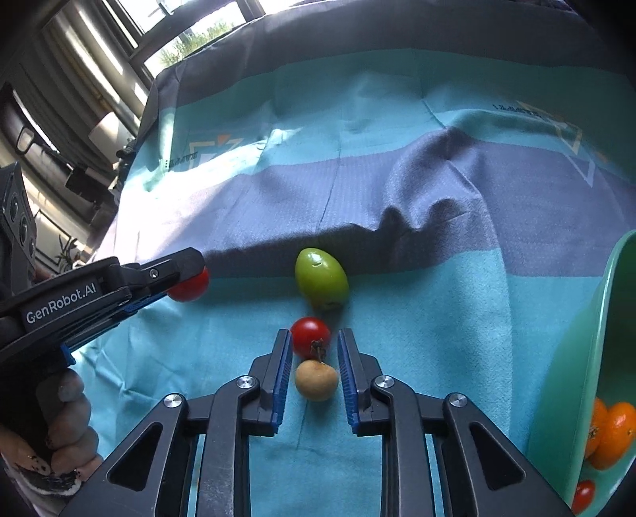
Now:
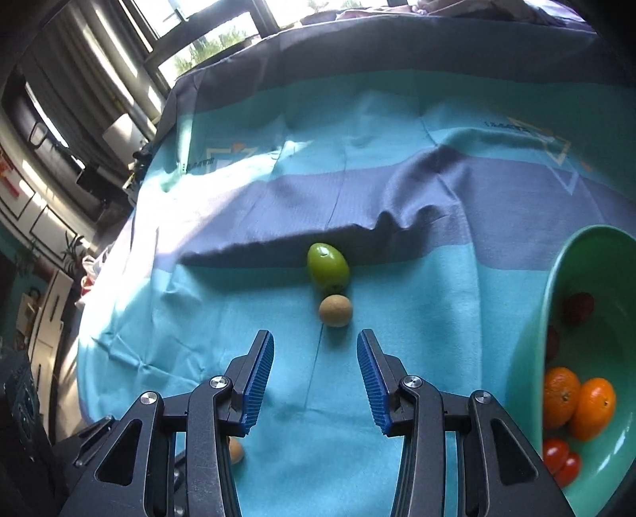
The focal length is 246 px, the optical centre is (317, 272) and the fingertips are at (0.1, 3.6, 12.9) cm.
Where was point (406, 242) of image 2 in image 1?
[418, 247]
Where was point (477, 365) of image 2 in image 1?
[506, 408]
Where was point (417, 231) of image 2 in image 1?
[432, 233]
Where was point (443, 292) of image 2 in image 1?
[467, 313]
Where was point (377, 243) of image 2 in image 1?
[380, 248]
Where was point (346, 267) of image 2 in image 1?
[343, 279]
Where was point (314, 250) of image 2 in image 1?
[304, 257]
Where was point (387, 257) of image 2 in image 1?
[394, 267]
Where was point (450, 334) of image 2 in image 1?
[475, 369]
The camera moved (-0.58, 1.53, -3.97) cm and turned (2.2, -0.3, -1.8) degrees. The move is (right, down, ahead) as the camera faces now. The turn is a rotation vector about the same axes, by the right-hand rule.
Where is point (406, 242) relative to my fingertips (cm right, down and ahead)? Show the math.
Match in image 1: (418, 247)
Lens distortion: small
With the camera's turn undone = (418, 247) rotated by (-2.2, 0.3, 1.8) degrees = (420, 260)
Disparity in y = 260 - 242 = 18 px
Pixels from centre = 260 - 272 = -12 px
Depth = (focal length * move down - pixels from centre * move ahead) / disparity = (246 * 1.53 - (-12) * (-3.97)) / 18 = (376.38 - 47.64) / 18 = 328.74 / 18 = 18.3 cm
Right of the camera ≈ 7.0 cm
Down from the camera ≈ -2.4 cm
Offset = (right, down, depth) - fingertips = (7.0, -2.4, 18.3) - (0.1, 3.6, 12.9) = (6.9, -6.0, 5.4) cm
Is that point where the fingertips would close? no
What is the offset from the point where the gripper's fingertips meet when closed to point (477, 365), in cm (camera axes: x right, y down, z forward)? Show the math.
Match in image 1: (506, 408)
Lens distortion: too large to triangulate
Depth ≈ 11.2 cm
Right of the camera ≈ 9.2 cm
Down from the camera ≈ 5.3 cm
Offset = (right, down, depth) - fingertips = (9.2, 5.3, 11.2) - (0.1, 3.6, 12.9) = (9.1, 1.7, -1.7) cm
Is that point where the fingertips would close? no
